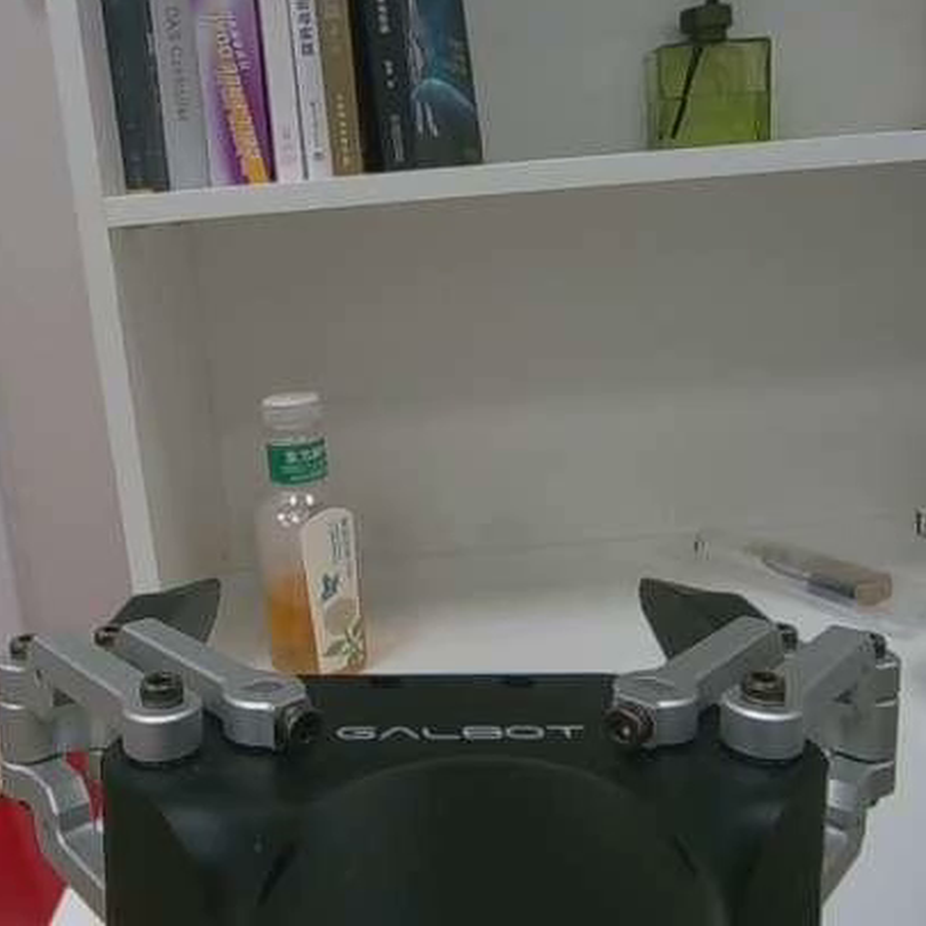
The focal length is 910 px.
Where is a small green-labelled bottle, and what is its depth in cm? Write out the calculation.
Pixel: (719, 101)
Opposite edges: (648, 75), (771, 75)
Span in pixels = 771 - 648 = 123 px
Actual span ~ 9.8 cm
Distance from the camera = focal length * actual span / span in pixels = 910 * 9.8 / 123 = 72.5 cm
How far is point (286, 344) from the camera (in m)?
0.810
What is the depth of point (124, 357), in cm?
56.9
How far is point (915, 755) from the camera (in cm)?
50.1
